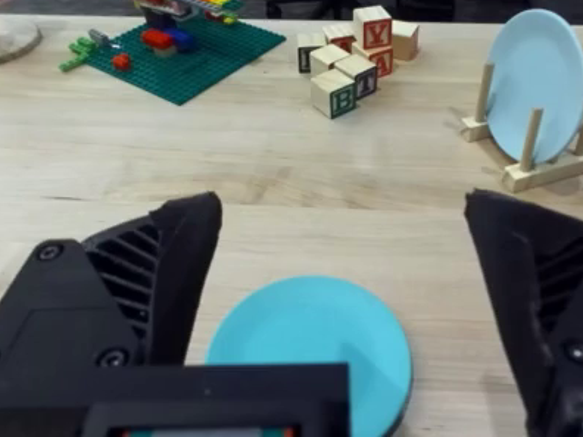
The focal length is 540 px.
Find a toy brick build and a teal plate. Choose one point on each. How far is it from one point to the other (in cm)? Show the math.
Toy brick build: at (165, 16), depth ~ 58.5 cm
Teal plate: at (308, 350), depth ~ 30.6 cm
Gap across the image ~ 31.7 cm
Depth gap = 58.5 - 30.6 = 27.9 cm
Total distance = sqrt(gap across the image**2 + depth gap**2) = sqrt(31.7**2 + 27.9**2) = 42.2 cm
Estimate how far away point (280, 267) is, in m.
0.360
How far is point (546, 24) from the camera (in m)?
0.382
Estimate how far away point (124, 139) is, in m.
0.469
